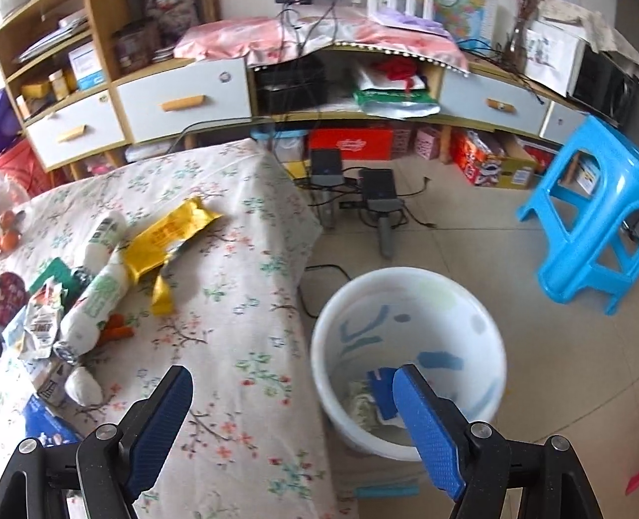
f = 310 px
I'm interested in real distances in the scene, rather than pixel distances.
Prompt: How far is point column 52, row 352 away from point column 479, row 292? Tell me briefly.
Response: Just about 80.7 centimetres.

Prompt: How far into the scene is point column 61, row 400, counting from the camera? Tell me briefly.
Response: It's roughly 18.8 centimetres from the lens.

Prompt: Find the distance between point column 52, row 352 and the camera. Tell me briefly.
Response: That's 18.9 centimetres.

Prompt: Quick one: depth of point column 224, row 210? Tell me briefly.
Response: Point column 224, row 210 sits about 35.5 centimetres away.

